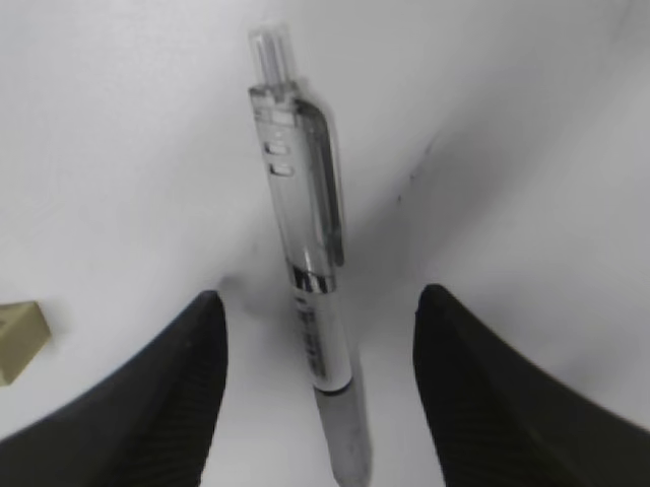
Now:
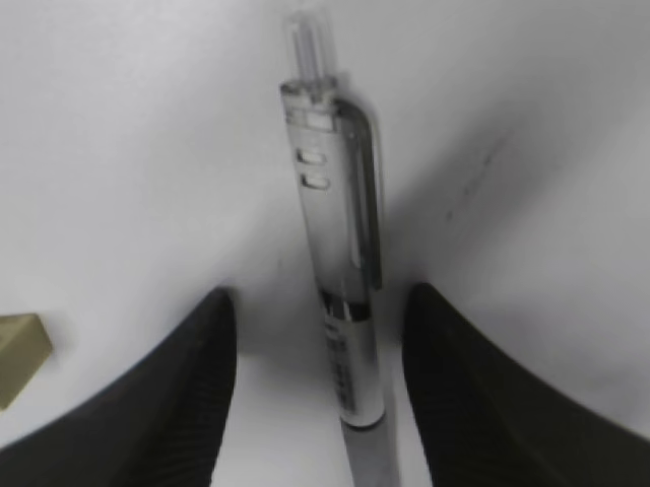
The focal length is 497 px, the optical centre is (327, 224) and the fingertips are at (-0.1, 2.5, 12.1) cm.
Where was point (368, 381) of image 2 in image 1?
[335, 349]
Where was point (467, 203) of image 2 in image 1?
[413, 188]
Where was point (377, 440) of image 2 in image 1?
[346, 404]
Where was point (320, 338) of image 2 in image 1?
[292, 310]
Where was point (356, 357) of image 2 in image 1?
[324, 326]
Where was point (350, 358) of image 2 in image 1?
[319, 328]
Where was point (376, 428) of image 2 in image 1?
[345, 392]
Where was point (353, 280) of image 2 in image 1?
[319, 256]
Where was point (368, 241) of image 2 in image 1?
[329, 222]
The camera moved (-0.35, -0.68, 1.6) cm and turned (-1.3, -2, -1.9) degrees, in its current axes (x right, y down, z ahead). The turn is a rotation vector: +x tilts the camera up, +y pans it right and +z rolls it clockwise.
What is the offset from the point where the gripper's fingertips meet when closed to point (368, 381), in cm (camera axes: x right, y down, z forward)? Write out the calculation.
Same point in image 1: (335, 349)
Lens distortion: small
With the camera's turn undone = (335, 349) rotated by (1.3, 2, 1.9) degrees = (348, 338)
Parallax in y = 338 - 381 = -43 px
Pixels from centre = 338 - 224 = 114 px
Depth = (focal length * move down - pixels from centre * move ahead) / parallax = (497 * (-0.68) - 114 * 1.6) / (-43) = (-337.96 - 182.4) / (-43) = -520.36 / (-43) = 12.1 cm
Right of the camera = (x - centre x) * depth / focal length = (368 - 327) * 12.1 / 497 = 1.0 cm
Down from the camera = (y - centre y) * depth / focal length = (381 - 224) * 12.1 / 497 = 3.8 cm
Offset = (right, down, depth) - fingertips = (1.0, 3.8, 12.1) - (-0.1, 2.5, 12.1) = (1.1, 1.3, 0.0) cm
Between the fingers? maybe
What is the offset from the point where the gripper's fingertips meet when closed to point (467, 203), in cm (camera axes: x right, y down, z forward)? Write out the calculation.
Same point in image 1: (413, 188)
Lens distortion: small
With the camera's turn undone = (413, 188) rotated by (1.3, 2, 1.9) degrees = (433, 180)
Parallax in x = 433 - 467 = -34 px
Pixels from centre = 433 - 327 = 106 px
Depth = (focal length * move right - pixels from centre * move ahead) / parallax = (497 * (-0.35) - 106 * 1.6) / (-34) = (-173.95 - 169.6) / (-34) = -343.55 / (-34) = 10.1 cm
Right of the camera = (x - centre x) * depth / focal length = (467 - 327) * 10.1 / 497 = 2.8 cm
Down from the camera = (y - centre y) * depth / focal length = (203 - 224) * 10.1 / 497 = -0.4 cm
Offset = (right, down, depth) - fingertips = (2.8, -0.4, 10.1) - (-0.1, 2.5, 12.1) = (2.9, -2.9, -2.0) cm
Between the fingers? no
